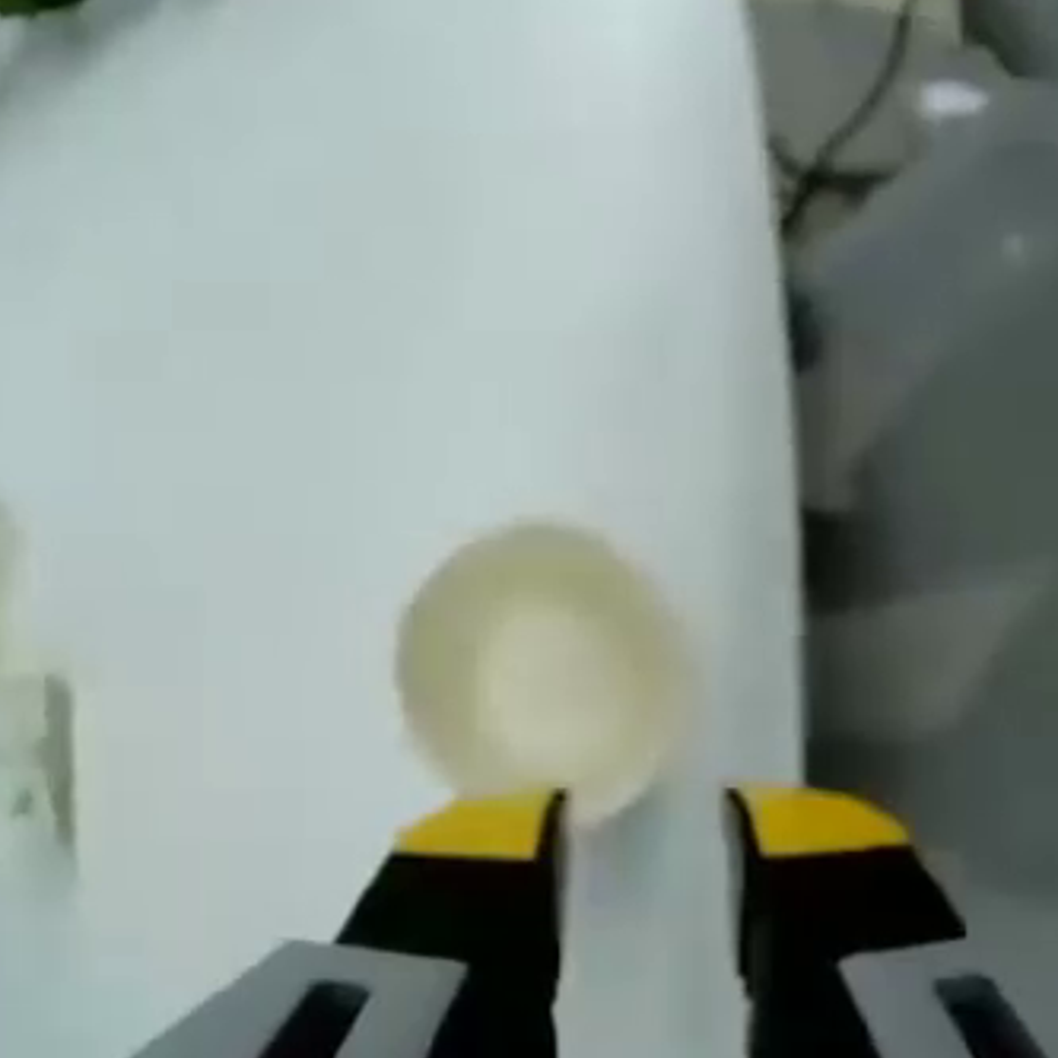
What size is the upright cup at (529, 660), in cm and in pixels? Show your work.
Real size ≈ 7.2 cm
Edges: (444, 567), (647, 790)
Size in the image = √((647 − 444)² + (790 − 567)²) = 302 px
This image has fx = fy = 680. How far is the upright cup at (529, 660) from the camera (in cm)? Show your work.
Depth = focal length × real size / size in the image = 680 × 7.2 / 302 = 16.2 cm
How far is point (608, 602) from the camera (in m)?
0.161
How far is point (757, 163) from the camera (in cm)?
32.1
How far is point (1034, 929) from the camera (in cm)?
16.7
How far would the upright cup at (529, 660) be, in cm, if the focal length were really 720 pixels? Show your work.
Depth = focal length × real size / size in the image = 720 × 7.2 / 302 = 17.2 cm
